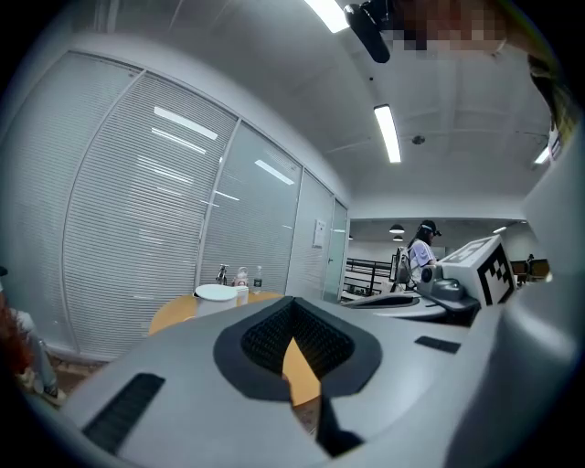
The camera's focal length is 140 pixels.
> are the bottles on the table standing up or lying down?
standing upright
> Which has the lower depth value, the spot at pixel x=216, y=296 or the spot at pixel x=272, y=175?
spot at pixel x=216, y=296
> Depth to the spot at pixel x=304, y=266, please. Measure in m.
1.97
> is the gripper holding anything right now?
no, there's nothing between its black jaws.
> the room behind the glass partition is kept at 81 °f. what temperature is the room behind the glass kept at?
81 °f
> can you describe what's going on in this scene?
it's a fisheye view of a bright indoor space, with a gripper's black jaws up front and a round yellow-orange table holding a white container and some bottles behind them. glass partitions with blinds run along the left, and long lights hang from the ceiling. on the right there's a white box with a black and white marker pattern, and a person in a dark cap further back.
